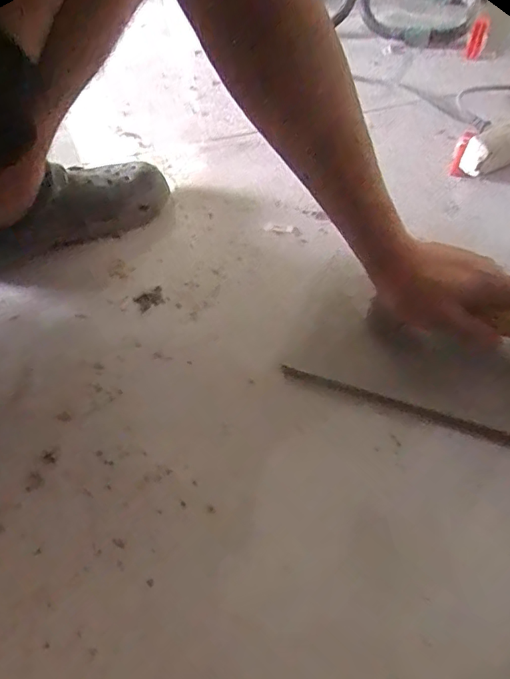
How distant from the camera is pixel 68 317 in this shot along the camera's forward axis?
53.9cm

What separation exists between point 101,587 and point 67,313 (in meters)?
0.286

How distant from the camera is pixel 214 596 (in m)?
0.355

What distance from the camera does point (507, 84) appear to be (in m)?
0.699

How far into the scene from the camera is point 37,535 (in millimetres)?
385

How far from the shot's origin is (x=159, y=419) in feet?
1.459

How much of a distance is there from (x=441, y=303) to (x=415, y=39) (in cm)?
68.0

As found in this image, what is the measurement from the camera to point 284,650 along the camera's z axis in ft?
1.092

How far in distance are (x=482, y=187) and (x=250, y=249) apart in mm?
300

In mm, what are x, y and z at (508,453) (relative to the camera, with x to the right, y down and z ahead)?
(200, 90, 405)

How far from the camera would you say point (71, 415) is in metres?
0.450

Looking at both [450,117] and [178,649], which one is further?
[450,117]

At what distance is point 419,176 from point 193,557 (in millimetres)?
558

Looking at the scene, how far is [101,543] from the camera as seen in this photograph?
14.93 inches

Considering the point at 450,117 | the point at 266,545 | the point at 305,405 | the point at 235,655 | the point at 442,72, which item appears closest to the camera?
the point at 235,655

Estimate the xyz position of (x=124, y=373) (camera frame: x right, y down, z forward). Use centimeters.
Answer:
(-12.2, 3.1, 47.9)

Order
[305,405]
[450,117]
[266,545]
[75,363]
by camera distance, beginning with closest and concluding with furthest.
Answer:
[266,545]
[305,405]
[75,363]
[450,117]

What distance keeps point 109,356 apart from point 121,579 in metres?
0.208

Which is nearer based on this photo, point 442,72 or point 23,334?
point 23,334

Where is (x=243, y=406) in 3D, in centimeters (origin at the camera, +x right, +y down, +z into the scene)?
(-1.0, 5.8, 44.5)

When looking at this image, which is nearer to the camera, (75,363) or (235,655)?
(235,655)

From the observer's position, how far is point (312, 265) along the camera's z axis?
544 mm

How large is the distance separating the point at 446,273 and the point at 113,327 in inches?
12.61
